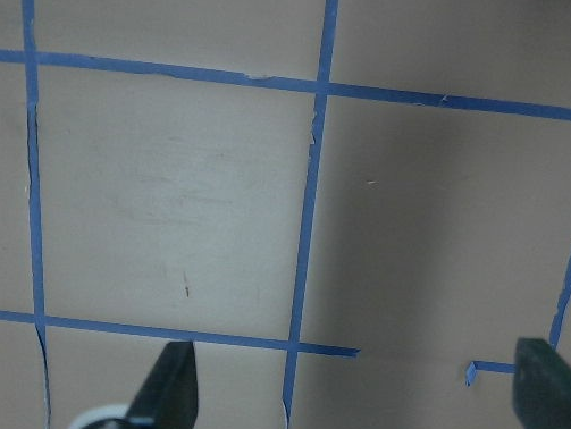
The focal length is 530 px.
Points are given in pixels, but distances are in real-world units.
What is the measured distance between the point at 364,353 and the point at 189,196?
216 millimetres

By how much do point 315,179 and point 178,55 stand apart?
149mm

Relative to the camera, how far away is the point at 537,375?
0.124 m

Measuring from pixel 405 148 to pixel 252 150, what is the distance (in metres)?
0.128

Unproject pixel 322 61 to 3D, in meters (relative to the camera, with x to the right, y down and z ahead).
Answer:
(0.030, -0.122, 0.425)

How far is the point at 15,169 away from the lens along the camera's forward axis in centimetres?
46.9

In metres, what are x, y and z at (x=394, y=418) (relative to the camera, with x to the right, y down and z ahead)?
(0.106, 0.198, 0.508)

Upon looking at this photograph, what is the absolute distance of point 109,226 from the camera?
1.561 ft

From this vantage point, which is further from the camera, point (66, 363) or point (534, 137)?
point (66, 363)

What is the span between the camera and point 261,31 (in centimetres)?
42.3

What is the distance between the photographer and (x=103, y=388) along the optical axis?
0.522m

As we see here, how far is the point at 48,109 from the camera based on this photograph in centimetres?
45.3

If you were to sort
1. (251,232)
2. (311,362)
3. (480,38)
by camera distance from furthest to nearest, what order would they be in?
(311,362) > (251,232) > (480,38)

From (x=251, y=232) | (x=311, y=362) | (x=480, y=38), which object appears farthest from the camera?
(x=311, y=362)

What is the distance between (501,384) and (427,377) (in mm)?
70

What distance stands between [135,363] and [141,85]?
0.258 meters

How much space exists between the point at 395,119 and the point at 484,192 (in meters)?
0.098

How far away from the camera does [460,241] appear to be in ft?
1.492

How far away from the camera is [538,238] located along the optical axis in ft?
1.473

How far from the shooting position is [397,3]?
0.409 m

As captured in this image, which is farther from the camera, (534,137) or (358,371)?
(358,371)

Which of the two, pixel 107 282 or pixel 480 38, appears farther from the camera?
pixel 107 282

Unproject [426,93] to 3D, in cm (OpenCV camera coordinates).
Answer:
(11.4, -9.8, 42.5)
